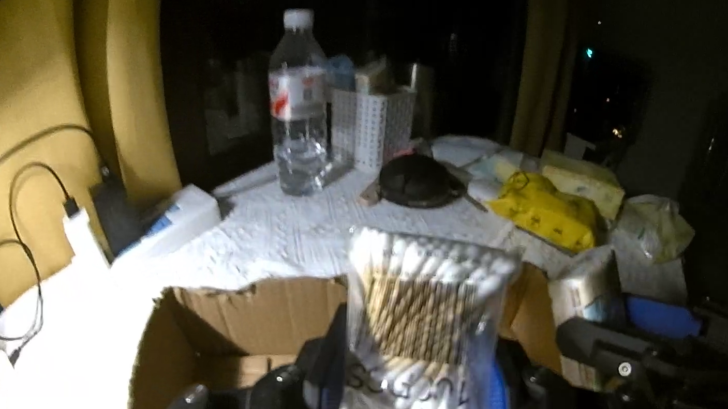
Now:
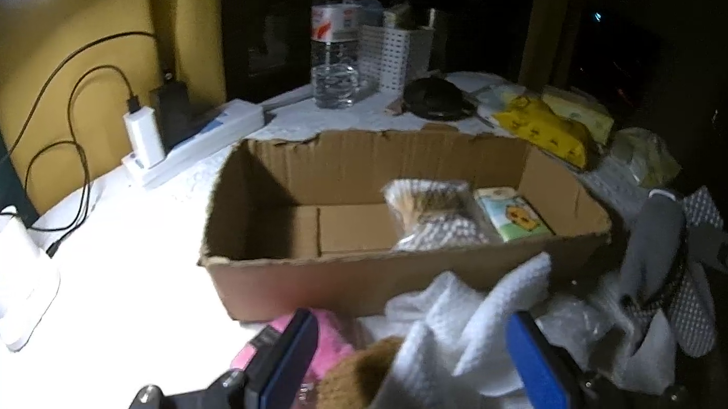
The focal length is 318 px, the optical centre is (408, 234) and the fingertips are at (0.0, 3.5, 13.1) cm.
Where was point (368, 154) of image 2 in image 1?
[321, 302]
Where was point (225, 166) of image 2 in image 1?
[147, 331]
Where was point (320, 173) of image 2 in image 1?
[264, 323]
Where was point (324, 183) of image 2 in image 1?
[271, 332]
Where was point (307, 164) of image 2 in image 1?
[247, 314]
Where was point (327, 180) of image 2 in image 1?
[275, 330]
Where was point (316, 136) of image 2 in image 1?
[252, 285]
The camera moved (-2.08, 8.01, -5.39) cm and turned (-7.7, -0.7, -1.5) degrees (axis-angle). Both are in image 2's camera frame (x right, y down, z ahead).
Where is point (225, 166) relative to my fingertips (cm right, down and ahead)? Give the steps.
In image 1: (147, 331)
Lens distortion: too large to triangulate
Depth by eye ≈ 18.5 cm
Right of the camera ≈ -12.4 cm
Down from the camera ≈ -4.6 cm
Offset = (right, down, depth) - fingertips = (-12.4, -4.6, 18.5) - (0.0, 3.5, 13.1) = (-12.4, -8.1, 5.4) cm
Is that point where the fingertips would close? no
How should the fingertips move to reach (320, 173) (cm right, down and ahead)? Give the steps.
In image 1: (264, 323)
Lens distortion: too large to triangulate
Depth by eye ≈ 24.7 cm
Right of the camera ≈ -7.2 cm
Down from the camera ≈ -4.9 cm
Offset = (right, down, depth) - fingertips = (-7.2, -4.9, 24.7) - (0.0, 3.5, 13.1) = (-7.2, -8.4, 11.6) cm
Is that point where the fingertips would close? no
